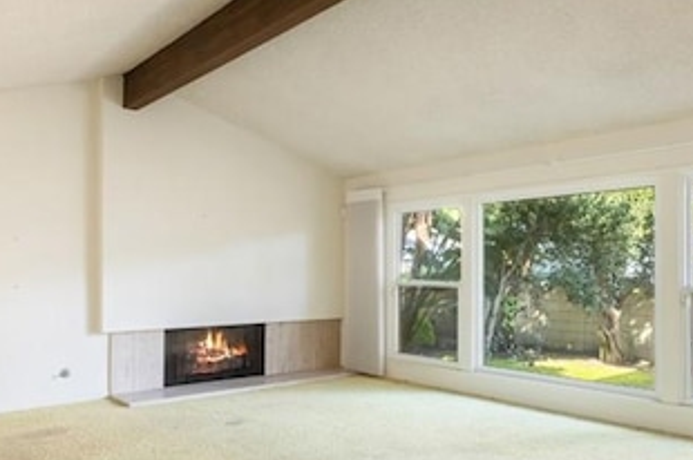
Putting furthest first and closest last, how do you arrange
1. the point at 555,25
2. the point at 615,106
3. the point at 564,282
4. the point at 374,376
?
the point at 374,376
the point at 564,282
the point at 615,106
the point at 555,25

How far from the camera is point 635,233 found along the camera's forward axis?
4.94 metres

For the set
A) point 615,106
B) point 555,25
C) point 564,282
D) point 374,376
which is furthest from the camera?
point 374,376

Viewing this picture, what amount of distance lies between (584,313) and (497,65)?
2287mm

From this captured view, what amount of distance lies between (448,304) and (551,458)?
9.43 ft

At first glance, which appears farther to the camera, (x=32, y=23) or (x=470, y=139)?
(x=470, y=139)

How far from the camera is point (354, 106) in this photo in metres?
5.91

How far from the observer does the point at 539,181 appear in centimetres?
562

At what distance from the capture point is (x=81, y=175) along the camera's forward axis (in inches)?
267

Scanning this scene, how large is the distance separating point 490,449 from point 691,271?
1979 millimetres

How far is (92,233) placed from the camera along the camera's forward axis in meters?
6.79

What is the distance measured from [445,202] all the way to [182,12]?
308 cm

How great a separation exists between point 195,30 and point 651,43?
10.7 ft

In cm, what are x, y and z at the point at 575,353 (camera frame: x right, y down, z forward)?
(201, 109, 542)

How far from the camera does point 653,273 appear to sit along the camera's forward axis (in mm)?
4731

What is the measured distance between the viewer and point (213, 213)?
729cm

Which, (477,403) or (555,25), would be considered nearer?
(555,25)

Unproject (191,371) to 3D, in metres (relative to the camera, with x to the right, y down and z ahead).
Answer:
(-1.53, 1.48, 7.17)

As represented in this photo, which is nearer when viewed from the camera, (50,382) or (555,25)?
(555,25)

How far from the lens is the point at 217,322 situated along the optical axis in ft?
23.7

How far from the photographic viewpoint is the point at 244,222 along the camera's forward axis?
7451 millimetres

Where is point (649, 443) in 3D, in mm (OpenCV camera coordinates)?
(2104, 1488, 4187)

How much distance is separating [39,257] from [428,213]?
3653mm
